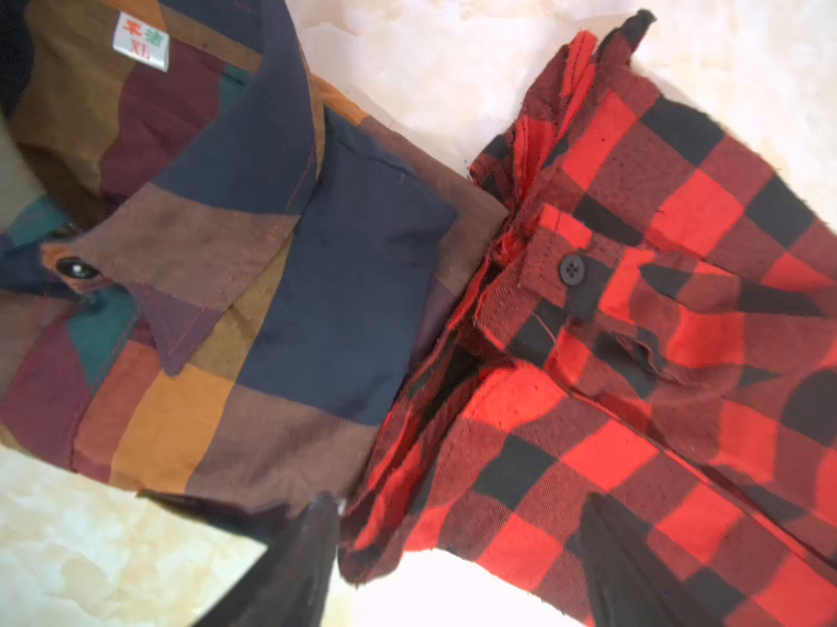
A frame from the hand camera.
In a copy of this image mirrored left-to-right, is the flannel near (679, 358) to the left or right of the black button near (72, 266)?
left
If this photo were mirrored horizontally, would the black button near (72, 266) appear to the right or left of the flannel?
right
